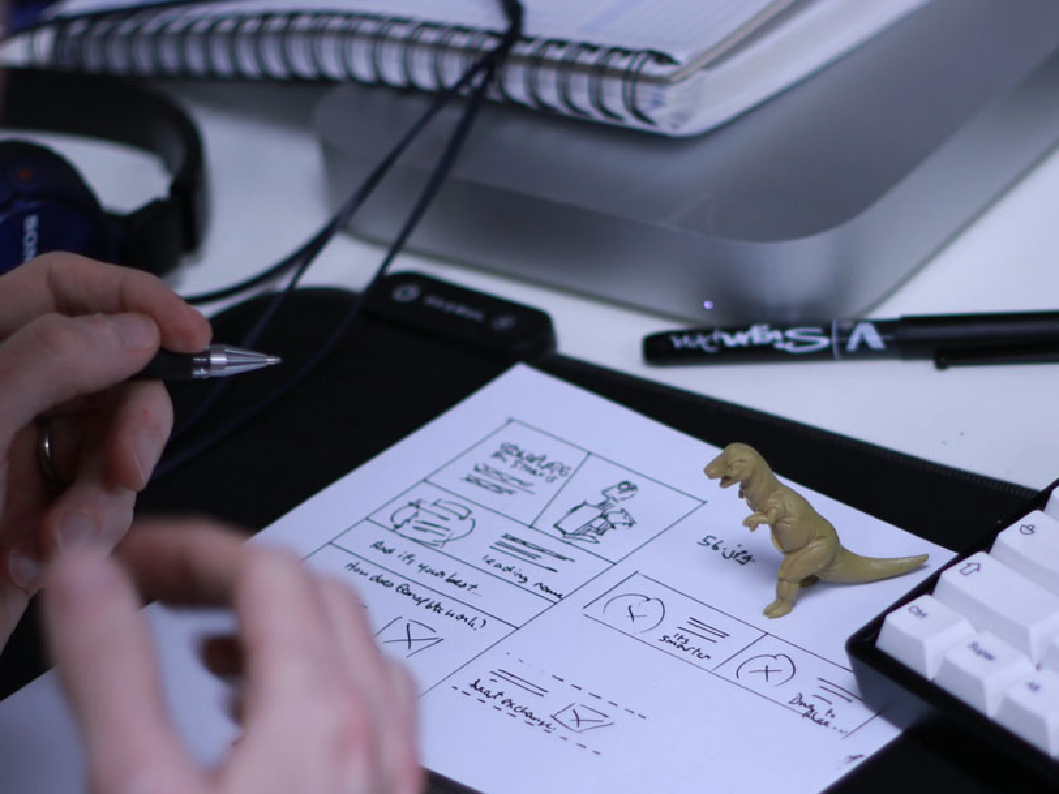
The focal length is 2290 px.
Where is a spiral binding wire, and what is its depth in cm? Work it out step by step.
Pixel: (344, 54)
Endpoints: (31, 33), (673, 64)
Apparent size = √((673 − 31)² + (64 − 33)²) = 643 px
Physical size ≈ 22.9 cm
Distance = focal length × physical size ÷ apparent size = 2290 × 22.9 ÷ 643 = 81.6 cm
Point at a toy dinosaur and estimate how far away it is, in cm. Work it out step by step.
Pixel: (797, 531)
Endpoints: (714, 460), (865, 583)
Apparent size = √((865 − 714)² + (583 − 460)²) = 195 px
Physical size ≈ 5.2 cm
Distance = focal length × physical size ÷ apparent size = 2290 × 5.2 ÷ 195 = 61.1 cm
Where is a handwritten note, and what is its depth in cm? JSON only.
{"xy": [517, 705], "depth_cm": 60.7}
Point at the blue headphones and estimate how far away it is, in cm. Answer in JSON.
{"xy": [59, 196], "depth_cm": 74.1}
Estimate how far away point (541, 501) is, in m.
0.672
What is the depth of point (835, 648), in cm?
60.9
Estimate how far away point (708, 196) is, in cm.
73.4
